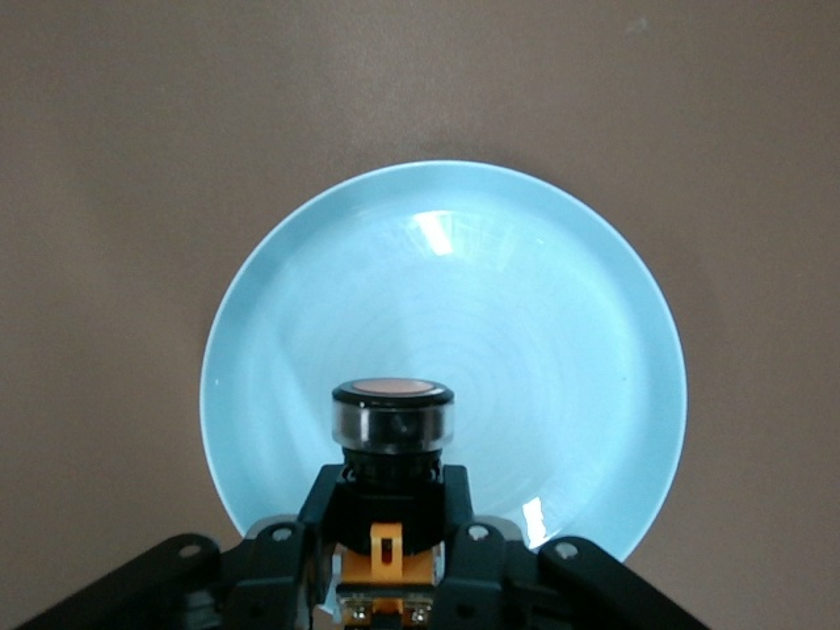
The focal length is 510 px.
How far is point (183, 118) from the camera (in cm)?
20.3
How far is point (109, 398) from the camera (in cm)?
21.0
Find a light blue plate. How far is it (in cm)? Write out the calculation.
Location: (467, 276)
Endpoints: (211, 337), (683, 370)
Size in pixels = √((683 - 211)² + (370 - 337)²) = 473 px
Physical size ≈ 18.0 cm
Depth = focal length · physical size / size in pixels = 510 · 18.0 / 473 = 19.4 cm
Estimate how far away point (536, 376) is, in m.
0.208
